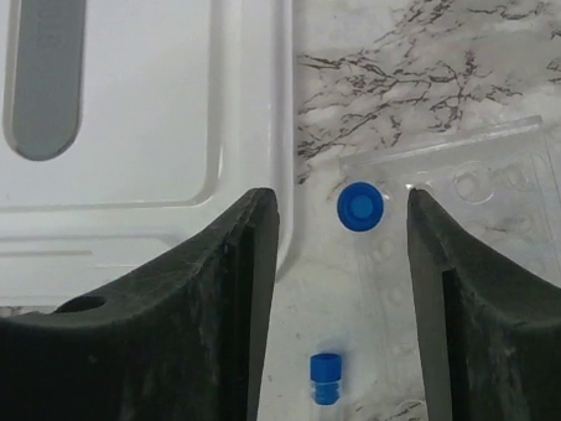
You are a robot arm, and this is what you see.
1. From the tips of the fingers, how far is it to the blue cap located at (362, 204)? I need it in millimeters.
The fingertips are 9 millimeters from the blue cap located at (362, 204).
